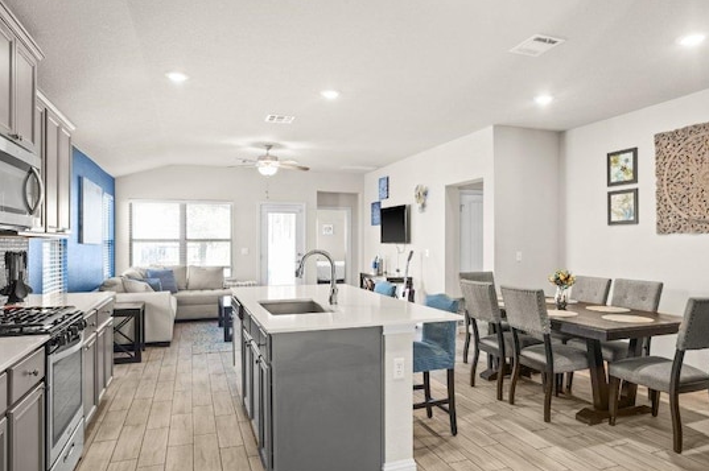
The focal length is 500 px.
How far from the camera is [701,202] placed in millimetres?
4424

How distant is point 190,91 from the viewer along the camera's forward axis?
4.72 metres

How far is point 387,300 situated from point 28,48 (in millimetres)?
2638

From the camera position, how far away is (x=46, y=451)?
7.77 feet

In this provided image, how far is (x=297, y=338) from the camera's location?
101 inches

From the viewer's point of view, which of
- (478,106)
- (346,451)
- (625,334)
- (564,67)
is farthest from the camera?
(478,106)

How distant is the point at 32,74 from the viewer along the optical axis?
2.97 meters

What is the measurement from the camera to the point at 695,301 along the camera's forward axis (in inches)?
118

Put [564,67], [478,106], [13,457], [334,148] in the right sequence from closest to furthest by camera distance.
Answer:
[13,457], [564,67], [478,106], [334,148]

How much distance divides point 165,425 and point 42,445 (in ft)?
4.53

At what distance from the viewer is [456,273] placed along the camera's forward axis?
7.06 m

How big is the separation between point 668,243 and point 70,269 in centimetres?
630

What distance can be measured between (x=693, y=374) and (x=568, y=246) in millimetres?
3023

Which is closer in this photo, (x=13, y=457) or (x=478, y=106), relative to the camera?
(x=13, y=457)

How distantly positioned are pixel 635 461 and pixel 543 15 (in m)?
2.74

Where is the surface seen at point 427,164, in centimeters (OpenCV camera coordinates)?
(109, -106, 752)

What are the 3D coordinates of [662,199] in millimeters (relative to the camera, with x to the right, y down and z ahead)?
(3000, -347, 4814)

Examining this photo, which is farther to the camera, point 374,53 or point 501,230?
point 501,230

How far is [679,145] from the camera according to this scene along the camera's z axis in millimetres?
4657

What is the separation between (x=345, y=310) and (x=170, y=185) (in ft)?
22.7

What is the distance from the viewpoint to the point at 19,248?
3.98m

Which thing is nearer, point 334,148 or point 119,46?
point 119,46

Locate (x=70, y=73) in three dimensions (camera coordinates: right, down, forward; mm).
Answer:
(-2018, -1154, 3726)
